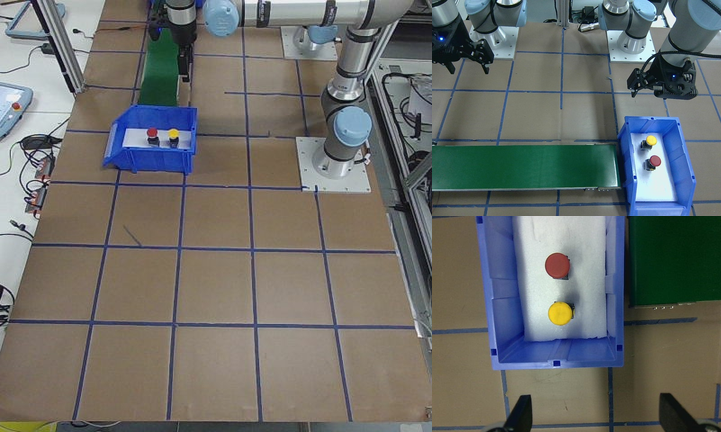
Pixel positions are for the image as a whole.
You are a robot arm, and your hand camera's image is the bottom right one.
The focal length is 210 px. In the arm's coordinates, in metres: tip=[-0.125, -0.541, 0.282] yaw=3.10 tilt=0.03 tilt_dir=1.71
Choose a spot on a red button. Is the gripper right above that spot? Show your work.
Red button: pixel (557, 265)
Where the gripper would land: (584, 335)
Offset right in the picture ≈ -0.040 m
Offset up in the picture ≈ 0.124 m
Picture right, in the arm's axes = (cos(yaw), sin(yaw)) = (cos(3.10), sin(3.10)) = (-0.999, 0.042)
Picture up, in the arm's axes = (-sin(yaw), cos(yaw)) = (-0.042, -0.999)
Move = offset right * picture right + offset up * picture up = -0.040 * (-0.999, 0.042) + 0.124 * (-0.042, -0.999) = (0.035, -0.126) m
New position = tip + move = (-0.125, -0.541) + (0.035, -0.126) = (-0.090, -0.667) m
Distance to move = sqrt(0.035^2 + (-0.126)^2) = 0.131 m
Lined up (within 0.02 m)? 0.131 >= 0.02, so no
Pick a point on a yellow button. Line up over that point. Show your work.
Yellow button: pixel (560, 313)
Where the gripper would land: (584, 335)
Offset right in the picture ≈ -0.040 m
Offset up in the picture ≈ 0.050 m
Picture right, in the arm's axes = (cos(yaw), sin(yaw)) = (cos(3.10), sin(3.10)) = (-0.999, 0.042)
Picture up, in the arm's axes = (-sin(yaw), cos(yaw)) = (-0.042, -0.999)
Move = offset right * picture right + offset up * picture up = -0.040 * (-0.999, 0.042) + 0.050 * (-0.042, -0.999) = (0.038, -0.052) m
New position = tip + move = (-0.125, -0.541) + (0.038, -0.052) = (-0.087, -0.593) m
Distance to move = sqrt(0.038^2 + (-0.052)^2) = 0.064 m
Lined up before the move (within 0.02 m)? 0.064 >= 0.02, so no
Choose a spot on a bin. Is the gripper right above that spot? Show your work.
Bin: pixel (500, 306)
Where the gripper would land: (584, 335)
Offset right in the picture ≈ -0.137 m
Offset up in the picture ≈ 0.064 m
Picture right, in the arm's axes = (cos(yaw), sin(yaw)) = (cos(3.10), sin(3.10)) = (-0.999, 0.042)
Picture up, in the arm's axes = (-sin(yaw), cos(yaw)) = (-0.042, -0.999)
Move = offset right * picture right + offset up * picture up = -0.137 * (-0.999, 0.042) + 0.064 * (-0.042, -0.999) = (0.134, -0.070) m
New position = tip + move = (-0.125, -0.541) + (0.134, -0.070) = (0.009, -0.611) m
Distance to move = sqrt(0.134^2 + (-0.070)^2) = 0.151 m
Lined up (within 0.02 m)? 0.151 >= 0.02, so no
